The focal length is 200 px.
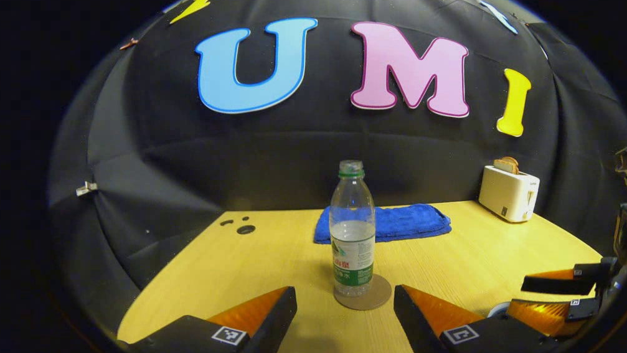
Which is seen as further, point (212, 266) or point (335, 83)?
point (335, 83)

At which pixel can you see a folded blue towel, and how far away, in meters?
(404,222), 0.448 meters

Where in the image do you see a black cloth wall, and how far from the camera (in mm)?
[264,157], 526 mm

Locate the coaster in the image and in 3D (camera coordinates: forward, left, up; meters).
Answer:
(377, 296), at (0.249, -0.096, -0.215)

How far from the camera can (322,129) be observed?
49.2 centimetres

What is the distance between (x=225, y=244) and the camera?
1.456 feet

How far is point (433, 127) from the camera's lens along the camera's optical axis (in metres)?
0.470

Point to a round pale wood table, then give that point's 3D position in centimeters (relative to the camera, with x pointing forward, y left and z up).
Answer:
(489,263), at (25.7, -36.8, -20.0)

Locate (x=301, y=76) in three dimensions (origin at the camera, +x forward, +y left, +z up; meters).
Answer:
(0.431, 0.038, 0.276)

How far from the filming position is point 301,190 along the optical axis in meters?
0.568

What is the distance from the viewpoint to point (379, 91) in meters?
0.438

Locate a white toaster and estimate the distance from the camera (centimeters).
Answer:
(509, 193), 38.4 centimeters

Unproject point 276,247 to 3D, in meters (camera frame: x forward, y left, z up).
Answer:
(0.425, 0.090, -0.182)

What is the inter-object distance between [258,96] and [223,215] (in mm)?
432

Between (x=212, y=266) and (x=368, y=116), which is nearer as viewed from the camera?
(x=212, y=266)

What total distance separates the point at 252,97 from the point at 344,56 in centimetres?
25.0

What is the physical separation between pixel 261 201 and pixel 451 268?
53.7 cm

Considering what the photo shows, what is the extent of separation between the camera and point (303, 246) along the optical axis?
421 mm

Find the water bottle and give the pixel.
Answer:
[353,232]

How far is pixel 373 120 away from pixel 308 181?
0.843 ft

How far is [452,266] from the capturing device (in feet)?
0.933

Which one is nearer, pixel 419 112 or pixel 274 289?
pixel 274 289

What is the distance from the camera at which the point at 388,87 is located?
43.2 centimetres
